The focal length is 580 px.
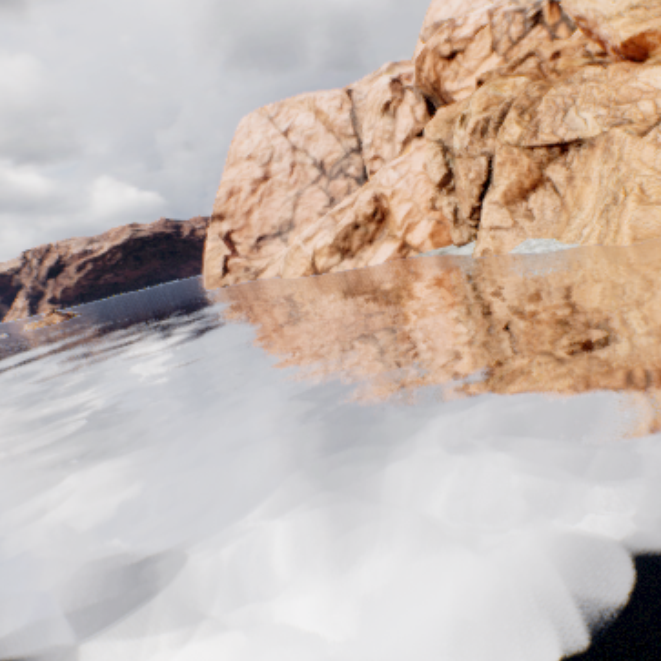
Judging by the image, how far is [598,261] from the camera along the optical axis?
33598 mm

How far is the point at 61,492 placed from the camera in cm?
1806

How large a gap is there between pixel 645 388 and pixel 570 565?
745 cm

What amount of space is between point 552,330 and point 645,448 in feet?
34.1

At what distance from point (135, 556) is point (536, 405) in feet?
34.1

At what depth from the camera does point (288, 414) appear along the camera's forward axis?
2003 centimetres

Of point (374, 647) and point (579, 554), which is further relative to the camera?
point (579, 554)

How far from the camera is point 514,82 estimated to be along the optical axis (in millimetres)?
52481

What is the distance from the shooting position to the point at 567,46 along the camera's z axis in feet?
181

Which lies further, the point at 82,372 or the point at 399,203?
the point at 399,203

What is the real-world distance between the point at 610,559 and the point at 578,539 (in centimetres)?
69

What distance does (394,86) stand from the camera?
246 ft

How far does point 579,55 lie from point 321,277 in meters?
34.2

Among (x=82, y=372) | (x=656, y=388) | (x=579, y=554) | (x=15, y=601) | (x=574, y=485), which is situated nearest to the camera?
(x=579, y=554)

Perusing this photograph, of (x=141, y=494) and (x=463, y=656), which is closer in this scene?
(x=463, y=656)

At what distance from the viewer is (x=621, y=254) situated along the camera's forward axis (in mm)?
34032

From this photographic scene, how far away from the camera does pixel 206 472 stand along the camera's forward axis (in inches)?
660

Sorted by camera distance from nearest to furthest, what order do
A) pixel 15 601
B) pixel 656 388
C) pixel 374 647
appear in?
pixel 374 647
pixel 15 601
pixel 656 388

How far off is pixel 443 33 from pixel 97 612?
7130 cm

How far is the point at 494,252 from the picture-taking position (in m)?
46.9

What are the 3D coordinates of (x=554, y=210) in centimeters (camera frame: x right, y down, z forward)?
(1800, -979, 4576)

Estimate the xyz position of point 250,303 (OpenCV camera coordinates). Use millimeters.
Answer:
(-7546, -2836, 55399)

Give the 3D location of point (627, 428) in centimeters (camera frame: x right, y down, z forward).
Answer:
(665, 213, 1323)
